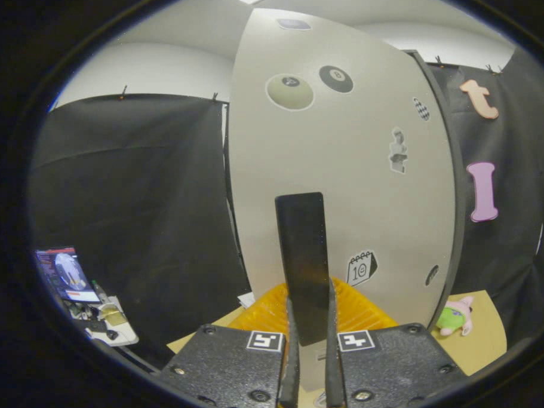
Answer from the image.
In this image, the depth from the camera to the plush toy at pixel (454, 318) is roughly 16 cm.
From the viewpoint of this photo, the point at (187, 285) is 57 cm away.
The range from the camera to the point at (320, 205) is 11 cm.
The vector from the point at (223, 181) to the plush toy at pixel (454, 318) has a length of 75 cm.
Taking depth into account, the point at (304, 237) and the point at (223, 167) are 60 cm apart.
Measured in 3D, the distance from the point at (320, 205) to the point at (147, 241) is 60 cm.
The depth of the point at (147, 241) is 51 cm.
